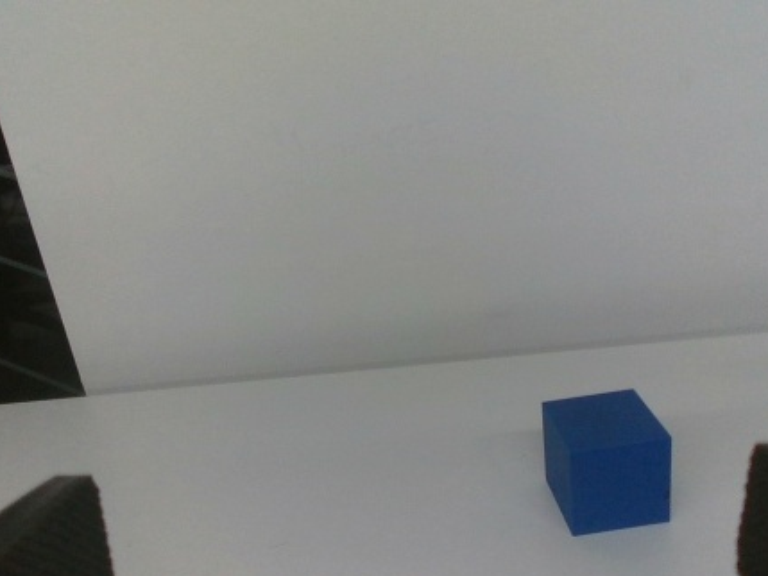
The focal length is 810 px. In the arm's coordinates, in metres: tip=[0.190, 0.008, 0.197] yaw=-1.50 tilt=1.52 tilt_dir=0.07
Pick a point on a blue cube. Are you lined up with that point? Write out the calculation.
Blue cube: at (604, 460)
Spot straight below the gripper: below the picture
Offset right in the picture ≈ 0.085 m
Offset up in the picture ≈ 0.229 m
Picture right, in the arm's axes = (cos(yaw), sin(yaw)) = (cos(-1.50), sin(-1.50)) = (0.071, -0.997)
Picture up, in the arm's axes = (-sin(yaw), cos(yaw)) = (0.997, 0.071)
Move = offset right × picture right + offset up × picture up = 0.085 × (0.071, -0.997) + 0.229 × (0.997, 0.071) = (0.234, -0.068) m
New position = tip + move = (0.190, 0.008) + (0.234, -0.068) = (0.424, -0.060) m
Distance to move = √(0.234² + (-0.068)²) = 0.244 m
Lined up (within 0.02 m)? 0.244 ≥ 0.02, so no
